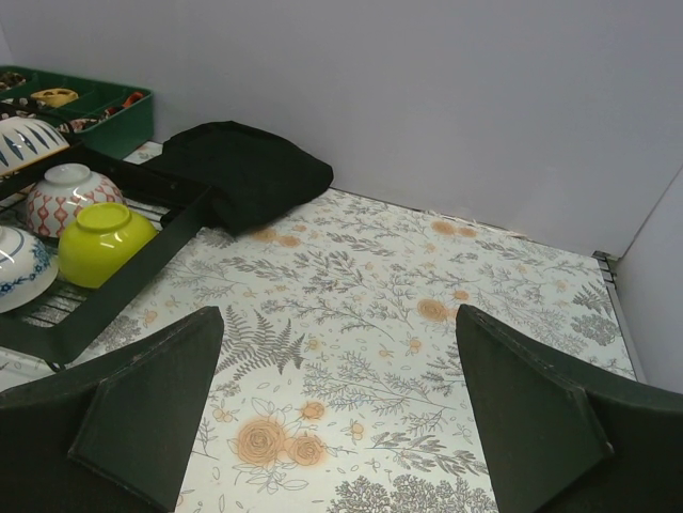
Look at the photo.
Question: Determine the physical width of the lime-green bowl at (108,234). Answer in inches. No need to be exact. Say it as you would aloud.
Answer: Four inches

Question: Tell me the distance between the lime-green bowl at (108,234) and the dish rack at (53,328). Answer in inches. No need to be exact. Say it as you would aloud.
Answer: Five inches

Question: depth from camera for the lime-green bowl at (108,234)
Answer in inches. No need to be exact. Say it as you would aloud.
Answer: Seventeen inches

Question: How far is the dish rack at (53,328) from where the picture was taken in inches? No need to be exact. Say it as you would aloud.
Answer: Fourteen inches

